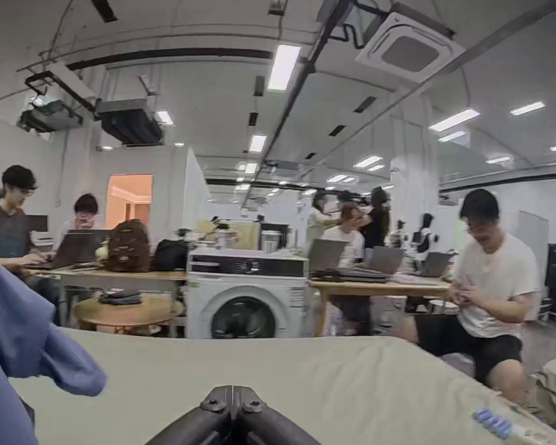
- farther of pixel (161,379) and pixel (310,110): Pixel (310,110).
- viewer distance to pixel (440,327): 1.2 meters.
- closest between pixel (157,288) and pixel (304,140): Pixel (157,288).
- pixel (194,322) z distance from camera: 1.2 meters.
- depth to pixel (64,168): 4.6 meters.
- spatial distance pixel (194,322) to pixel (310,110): 8.0 meters.
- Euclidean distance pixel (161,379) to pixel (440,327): 1.3 meters.
